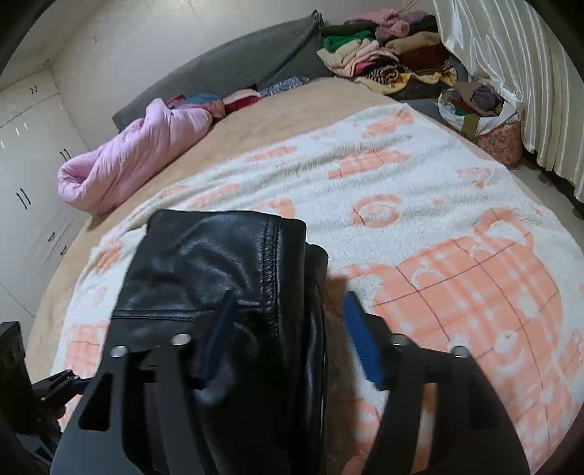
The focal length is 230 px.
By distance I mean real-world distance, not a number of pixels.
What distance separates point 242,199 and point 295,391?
0.31 meters

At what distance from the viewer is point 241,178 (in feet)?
1.33

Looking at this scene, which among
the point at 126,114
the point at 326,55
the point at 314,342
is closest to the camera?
the point at 314,342

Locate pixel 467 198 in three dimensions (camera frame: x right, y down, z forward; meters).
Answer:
(0.219, -0.052, 0.211)

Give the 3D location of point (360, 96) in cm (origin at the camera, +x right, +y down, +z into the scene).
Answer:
(25.0, -51.9, 65.8)

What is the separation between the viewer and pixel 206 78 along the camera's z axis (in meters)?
1.39

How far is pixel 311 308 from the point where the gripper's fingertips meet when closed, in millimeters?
29

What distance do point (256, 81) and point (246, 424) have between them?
1913 mm

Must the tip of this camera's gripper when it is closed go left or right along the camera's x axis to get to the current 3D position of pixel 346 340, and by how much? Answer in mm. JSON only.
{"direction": "right", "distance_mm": 46}

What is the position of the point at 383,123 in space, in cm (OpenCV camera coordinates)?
(20.3, -25.7, 41.3)

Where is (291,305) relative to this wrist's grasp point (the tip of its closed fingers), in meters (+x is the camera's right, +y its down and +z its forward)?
(-0.001, 0.004, 0.007)

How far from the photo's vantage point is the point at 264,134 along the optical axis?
2.001 feet

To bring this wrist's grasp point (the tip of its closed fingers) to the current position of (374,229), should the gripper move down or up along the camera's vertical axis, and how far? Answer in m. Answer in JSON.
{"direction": "up", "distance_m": 0.050}

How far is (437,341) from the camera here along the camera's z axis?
0.452 feet

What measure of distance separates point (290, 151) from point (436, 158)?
28.1cm

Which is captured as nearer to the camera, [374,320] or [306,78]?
[374,320]

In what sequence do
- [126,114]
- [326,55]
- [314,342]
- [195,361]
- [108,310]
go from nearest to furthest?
[195,361], [314,342], [108,310], [326,55], [126,114]

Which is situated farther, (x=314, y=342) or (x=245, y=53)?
(x=245, y=53)

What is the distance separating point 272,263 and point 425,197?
218 millimetres

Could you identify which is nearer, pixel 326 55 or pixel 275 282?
pixel 275 282

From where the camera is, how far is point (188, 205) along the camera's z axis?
1.376 feet

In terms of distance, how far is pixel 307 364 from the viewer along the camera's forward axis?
0.410 ft

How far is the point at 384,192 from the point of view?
0.28 metres

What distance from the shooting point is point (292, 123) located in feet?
1.96

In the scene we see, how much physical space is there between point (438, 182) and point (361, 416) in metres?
0.28

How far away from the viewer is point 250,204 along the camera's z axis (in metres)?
0.35

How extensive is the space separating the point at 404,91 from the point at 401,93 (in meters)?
0.03
